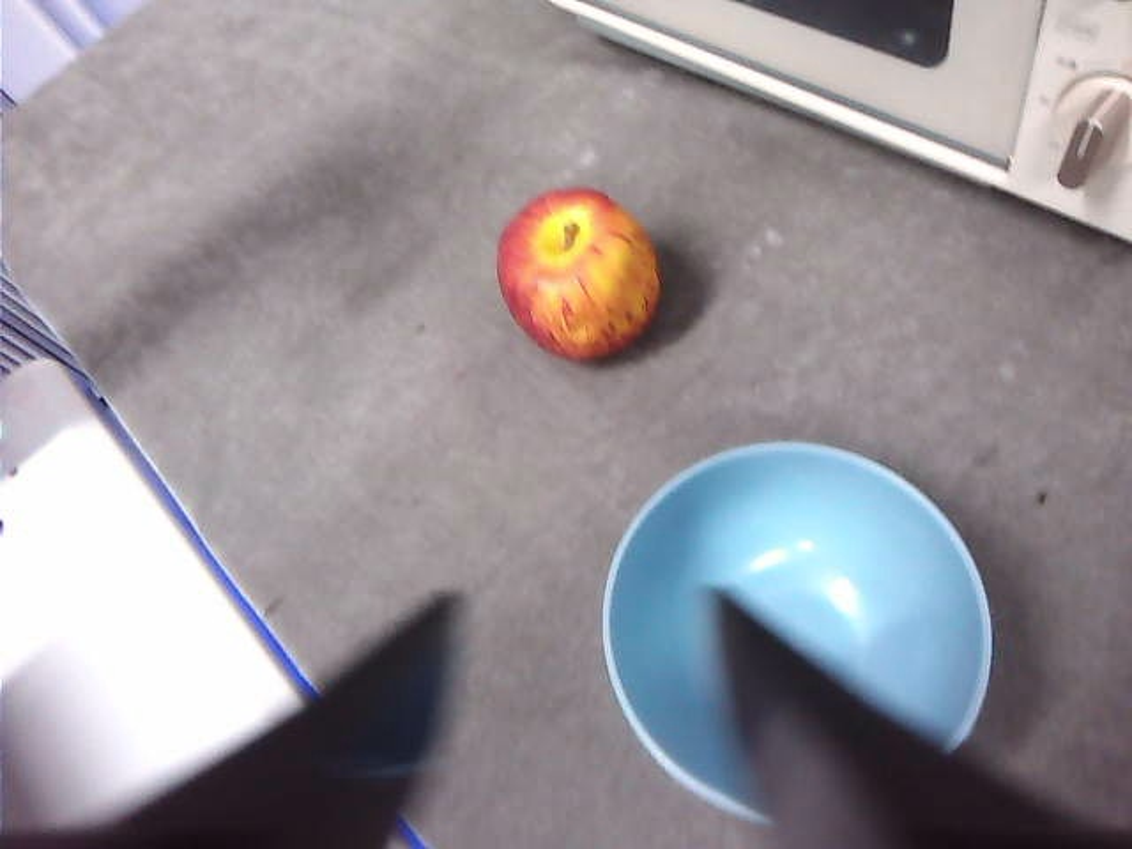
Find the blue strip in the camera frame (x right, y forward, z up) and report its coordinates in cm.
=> -17.9, 39.3, -7.1
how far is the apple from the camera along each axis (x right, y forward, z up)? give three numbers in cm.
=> 0.0, 34.3, 6.4
